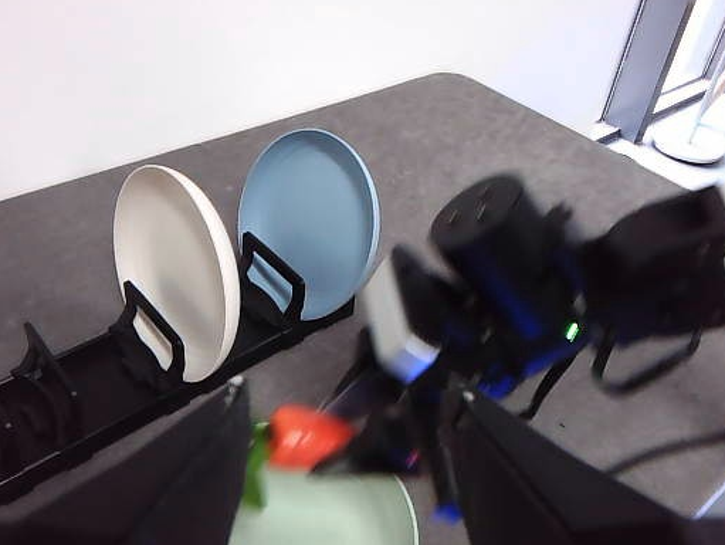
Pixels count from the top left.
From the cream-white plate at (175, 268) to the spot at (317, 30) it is 54.6 cm.
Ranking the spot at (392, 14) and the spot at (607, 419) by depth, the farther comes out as the spot at (392, 14).
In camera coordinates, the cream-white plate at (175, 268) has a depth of 62.3 cm.
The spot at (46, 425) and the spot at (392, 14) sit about 83.9 cm from each other.
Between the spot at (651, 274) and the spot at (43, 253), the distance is 67.4 cm.
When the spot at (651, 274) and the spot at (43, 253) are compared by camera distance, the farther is the spot at (43, 253).
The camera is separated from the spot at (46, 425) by 56.2 cm.
